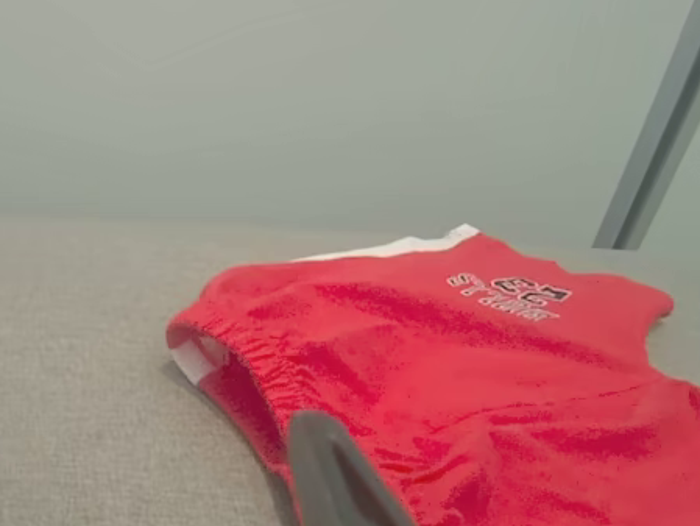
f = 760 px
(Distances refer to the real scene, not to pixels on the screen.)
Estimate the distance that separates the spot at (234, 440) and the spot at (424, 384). The distance is about 97 mm.
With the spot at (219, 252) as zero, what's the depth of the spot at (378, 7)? It's 336 mm farther away.
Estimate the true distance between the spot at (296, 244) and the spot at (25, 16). 406 mm or so.
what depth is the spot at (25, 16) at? The spot at (25, 16) sits about 720 mm away.
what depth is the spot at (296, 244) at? 520 mm, roughly.
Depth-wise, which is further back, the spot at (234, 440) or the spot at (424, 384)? I'd go with the spot at (424, 384).
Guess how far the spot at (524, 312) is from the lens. The spot at (524, 312) sits about 454 mm away.
